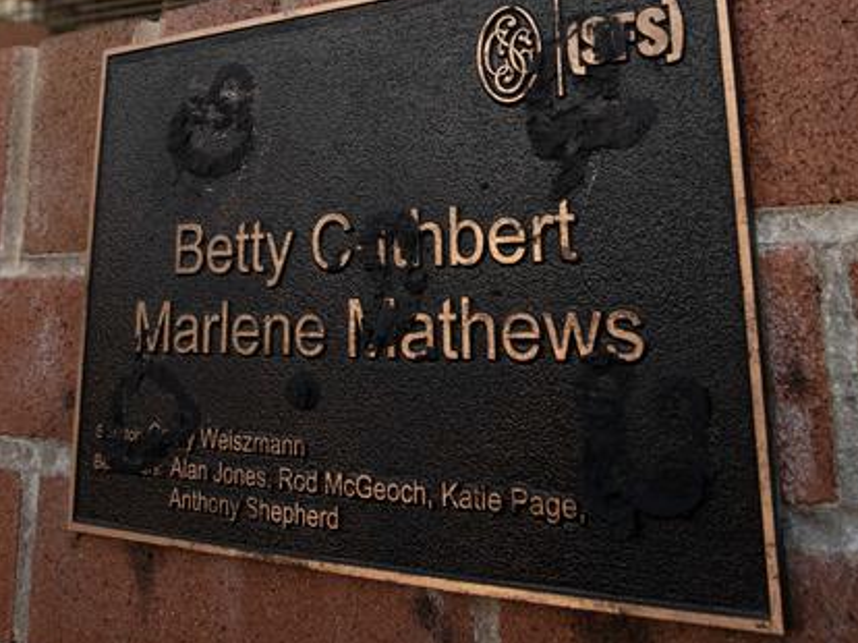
1. What's the distance between the rectangular plaque at <444, 291> and the red brick at <796, 376>, in cm? Digits only.
11.7
2. In terms of depth, which comes first from the camera: the rectangular plaque at <444, 291> or the red brick at <796, 376>?
red brick
3. what depth is point <133, 527> at
Report lengths in cm. Digits only.
31.6
4. How far off is point <560, 424> from point <133, 527>, in cm? Digits only.
18.7
5. Please report the distance between the lens and point <560, 424>. Report lengths in cm. Digits only.
25.1
6. At what distance from the camera does point <278, 183> appear, in cm? Digits only.
30.8
7. Guess how far point <624, 523> is from the lens. Report lengths in cm. Digits only.
23.9
8. What distance separates point <278, 183> from point <624, 523>, in cm? Digits only.
18.1
